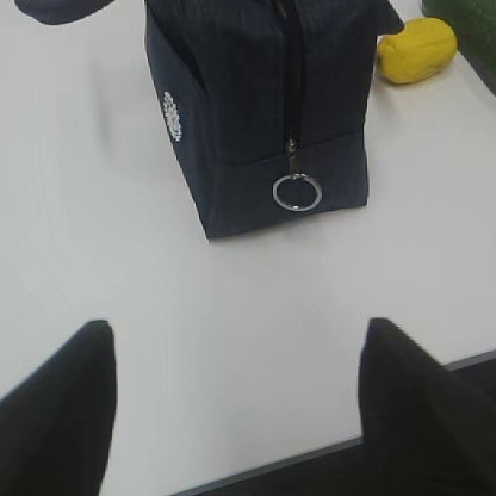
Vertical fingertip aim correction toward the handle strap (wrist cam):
up
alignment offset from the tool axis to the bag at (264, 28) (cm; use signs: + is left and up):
-1.6, 4.9
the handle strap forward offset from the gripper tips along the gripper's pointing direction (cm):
24.7
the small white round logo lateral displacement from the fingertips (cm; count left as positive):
4.1
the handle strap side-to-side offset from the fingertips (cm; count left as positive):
9.3
